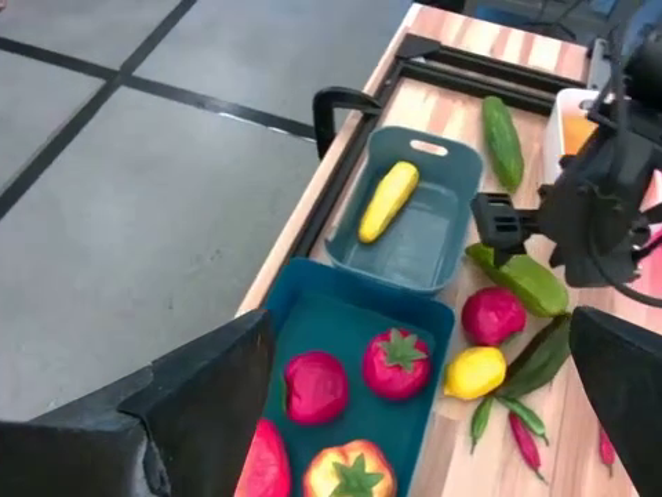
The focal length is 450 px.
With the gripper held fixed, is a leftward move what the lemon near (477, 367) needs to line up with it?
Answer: yes
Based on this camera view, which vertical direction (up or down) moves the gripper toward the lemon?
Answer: down
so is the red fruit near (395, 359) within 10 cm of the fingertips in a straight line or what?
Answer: no
